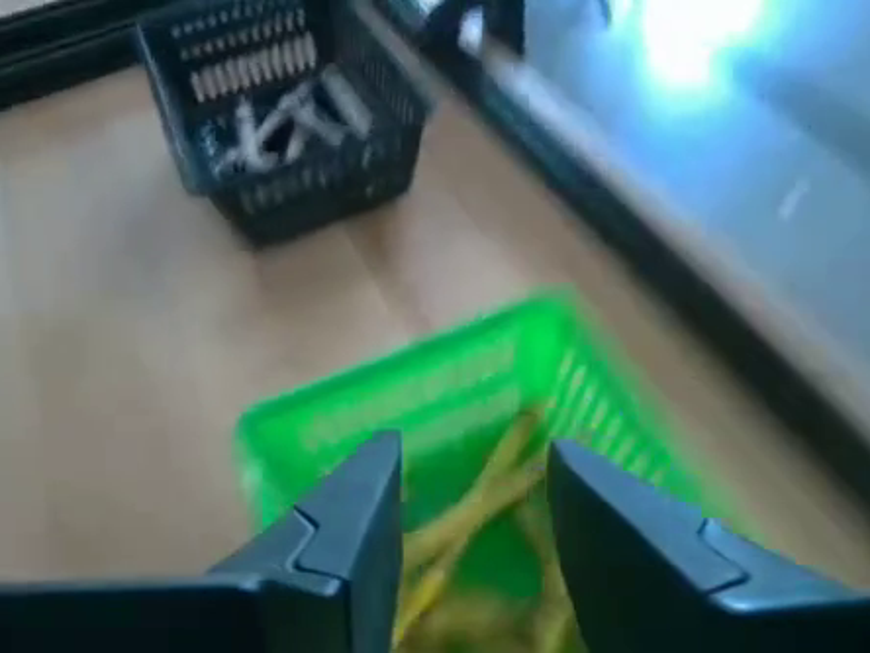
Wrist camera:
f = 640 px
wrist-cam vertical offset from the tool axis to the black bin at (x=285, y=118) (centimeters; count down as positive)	-5.5
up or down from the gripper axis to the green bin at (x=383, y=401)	down
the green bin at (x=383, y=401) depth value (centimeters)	20.8
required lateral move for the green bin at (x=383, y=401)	left
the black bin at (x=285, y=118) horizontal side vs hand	left
